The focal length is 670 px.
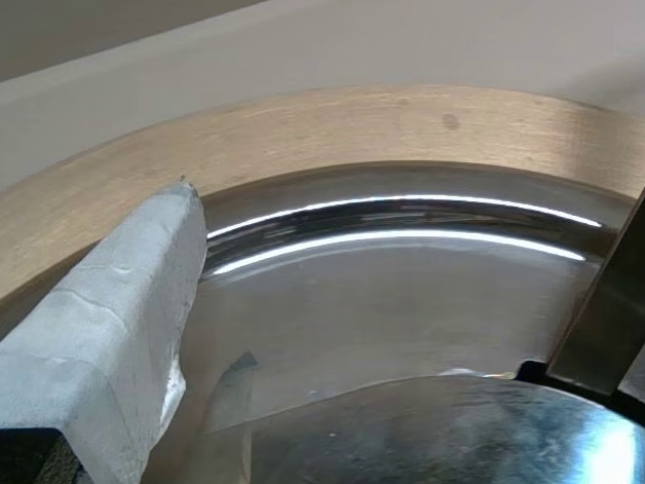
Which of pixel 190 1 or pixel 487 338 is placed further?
pixel 190 1

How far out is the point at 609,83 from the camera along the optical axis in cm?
18.6

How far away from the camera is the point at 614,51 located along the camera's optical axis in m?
0.194

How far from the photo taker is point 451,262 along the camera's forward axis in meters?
0.151

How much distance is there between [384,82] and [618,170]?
0.227ft

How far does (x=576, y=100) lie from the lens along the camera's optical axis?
184 millimetres

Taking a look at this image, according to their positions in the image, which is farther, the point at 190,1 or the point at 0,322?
the point at 190,1

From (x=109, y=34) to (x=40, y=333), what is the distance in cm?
14.1

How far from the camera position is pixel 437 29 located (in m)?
0.201

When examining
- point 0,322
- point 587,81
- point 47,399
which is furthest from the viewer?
point 587,81

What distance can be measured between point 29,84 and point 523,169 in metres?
0.134

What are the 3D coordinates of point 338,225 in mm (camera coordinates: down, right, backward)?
(-4, 4, -155)

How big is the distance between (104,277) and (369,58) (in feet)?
0.432

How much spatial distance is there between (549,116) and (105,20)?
0.407 feet

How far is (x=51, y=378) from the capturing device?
6.8cm

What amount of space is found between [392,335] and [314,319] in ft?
0.057

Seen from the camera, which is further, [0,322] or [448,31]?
[448,31]

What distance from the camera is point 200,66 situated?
0.193 metres

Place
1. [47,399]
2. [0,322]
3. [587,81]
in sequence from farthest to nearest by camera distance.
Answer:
[587,81] > [0,322] > [47,399]

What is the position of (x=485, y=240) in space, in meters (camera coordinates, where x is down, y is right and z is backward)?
(0.000, 0.038, -0.153)

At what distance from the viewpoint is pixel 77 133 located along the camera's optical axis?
0.180 meters

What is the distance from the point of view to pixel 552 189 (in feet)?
0.510

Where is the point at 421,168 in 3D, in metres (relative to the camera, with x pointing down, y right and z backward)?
(-0.018, 0.024, -0.160)
